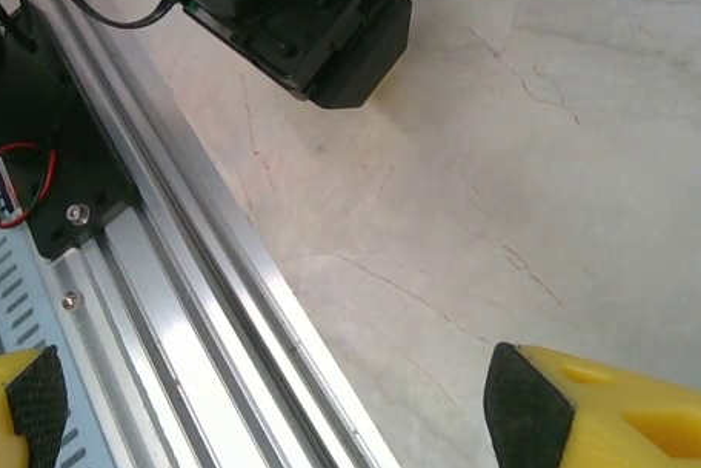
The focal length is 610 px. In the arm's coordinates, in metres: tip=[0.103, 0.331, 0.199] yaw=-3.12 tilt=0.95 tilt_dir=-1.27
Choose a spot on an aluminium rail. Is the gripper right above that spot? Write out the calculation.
Aluminium rail: pixel (196, 287)
Spot straight below the gripper: (437, 410)
Gap right in the image ≈ -0.117 m
Gap up in the image ≈ 0.063 m
Image right, in the arm's axes = (cos(yaw), sin(yaw)) = (cos(-3.12), sin(-3.12)) = (-1.000, -0.022)
Image up, in the arm's axes = (-sin(yaw), cos(yaw)) = (0.022, -1.000)
Move = gap right × image right + gap up × image up = -0.117 × (-1.000, -0.022) + 0.063 × (0.022, -1.000) = (0.118, -0.060) m
Goal = tip + move = (0.103, 0.331) + (0.118, -0.060) = (0.221, 0.271) m
Distance to move = √(0.118² + (-0.060)²) = 0.132 m
Lined up (within 0.02 m)? 0.132 ≥ 0.02, so no
